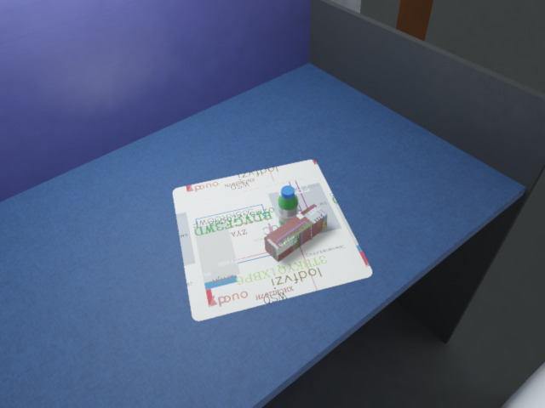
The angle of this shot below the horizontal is 47°.
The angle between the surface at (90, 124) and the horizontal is 90°.
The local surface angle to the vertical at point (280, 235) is 90°.
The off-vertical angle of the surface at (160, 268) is 90°.
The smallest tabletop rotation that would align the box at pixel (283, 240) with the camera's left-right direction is 40°.
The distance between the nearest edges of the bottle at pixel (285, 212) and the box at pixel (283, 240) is 9 millimetres.
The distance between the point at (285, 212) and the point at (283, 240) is 77 millimetres.
